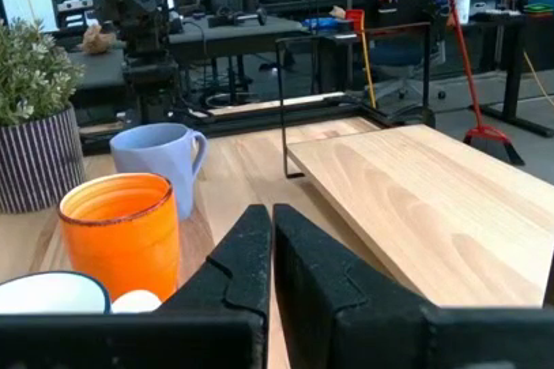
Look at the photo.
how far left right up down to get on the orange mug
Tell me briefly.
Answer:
Just 94 millimetres left and 99 millimetres down.
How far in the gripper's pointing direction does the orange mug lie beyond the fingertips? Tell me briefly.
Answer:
165 millimetres more.
